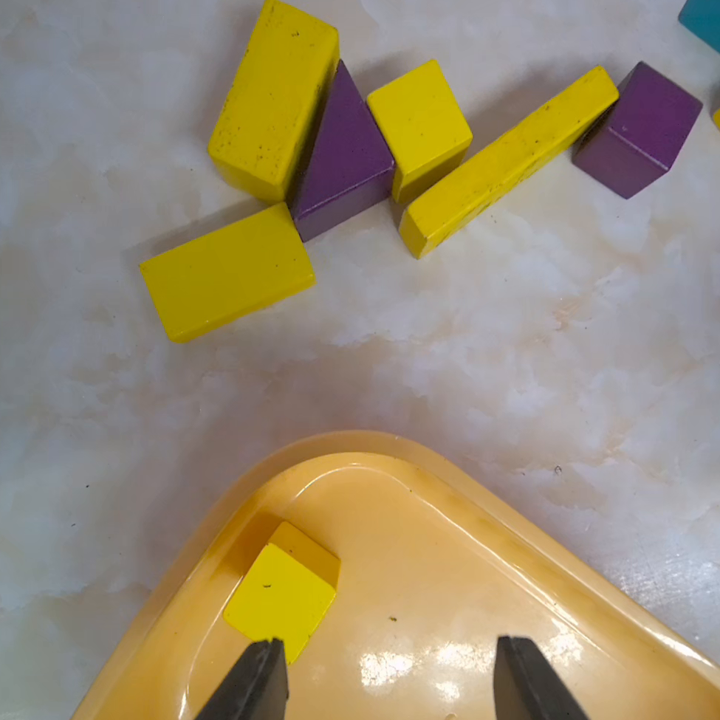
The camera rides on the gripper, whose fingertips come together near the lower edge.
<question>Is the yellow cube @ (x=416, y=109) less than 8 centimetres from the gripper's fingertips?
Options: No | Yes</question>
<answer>No</answer>
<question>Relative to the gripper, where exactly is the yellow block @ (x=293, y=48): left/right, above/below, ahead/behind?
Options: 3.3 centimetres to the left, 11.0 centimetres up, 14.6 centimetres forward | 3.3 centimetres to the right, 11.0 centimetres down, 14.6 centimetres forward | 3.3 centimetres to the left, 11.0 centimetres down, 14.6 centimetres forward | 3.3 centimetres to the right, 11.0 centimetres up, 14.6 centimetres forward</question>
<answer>3.3 centimetres to the left, 11.0 centimetres up, 14.6 centimetres forward</answer>
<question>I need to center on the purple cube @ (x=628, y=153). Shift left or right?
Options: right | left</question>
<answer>right</answer>
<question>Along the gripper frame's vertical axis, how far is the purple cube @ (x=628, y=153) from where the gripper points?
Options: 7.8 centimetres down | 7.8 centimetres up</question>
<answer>7.8 centimetres up</answer>
